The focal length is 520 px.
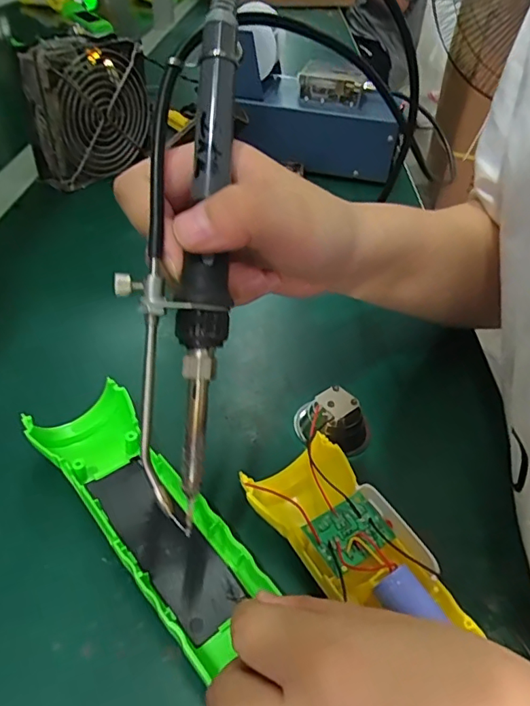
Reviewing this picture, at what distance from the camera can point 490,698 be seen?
0.438 feet

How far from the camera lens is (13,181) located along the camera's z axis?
51.5 cm

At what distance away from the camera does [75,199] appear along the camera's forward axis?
1.662ft

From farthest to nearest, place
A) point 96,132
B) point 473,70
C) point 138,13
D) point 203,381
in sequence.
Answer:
1. point 138,13
2. point 473,70
3. point 96,132
4. point 203,381

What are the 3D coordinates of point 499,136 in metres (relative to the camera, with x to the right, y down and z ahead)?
(0.133, -0.122, 0.292)

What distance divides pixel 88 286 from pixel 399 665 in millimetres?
358

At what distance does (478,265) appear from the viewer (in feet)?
1.000

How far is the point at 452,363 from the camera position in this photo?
350 mm

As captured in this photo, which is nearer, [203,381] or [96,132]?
[203,381]

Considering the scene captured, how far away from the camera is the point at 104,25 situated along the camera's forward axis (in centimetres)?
103.8

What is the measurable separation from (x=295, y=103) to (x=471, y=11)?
500 millimetres

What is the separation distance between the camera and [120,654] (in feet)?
0.687

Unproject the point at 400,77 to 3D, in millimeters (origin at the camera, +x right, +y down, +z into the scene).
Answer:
(483, -981, 1836)

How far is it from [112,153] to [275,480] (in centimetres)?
40.4

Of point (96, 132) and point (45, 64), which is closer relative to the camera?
point (45, 64)

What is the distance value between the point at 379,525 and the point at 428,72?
8.898 feet

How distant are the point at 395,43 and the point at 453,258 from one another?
173.1 cm

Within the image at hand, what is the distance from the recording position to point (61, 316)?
378mm

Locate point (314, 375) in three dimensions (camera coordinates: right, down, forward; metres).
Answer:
(0.032, 0.015, 0.333)

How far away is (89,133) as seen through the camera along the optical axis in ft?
1.614

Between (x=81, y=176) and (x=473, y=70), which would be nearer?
(x=81, y=176)

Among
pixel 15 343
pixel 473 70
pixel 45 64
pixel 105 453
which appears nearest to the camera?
pixel 105 453

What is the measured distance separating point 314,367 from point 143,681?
0.641ft
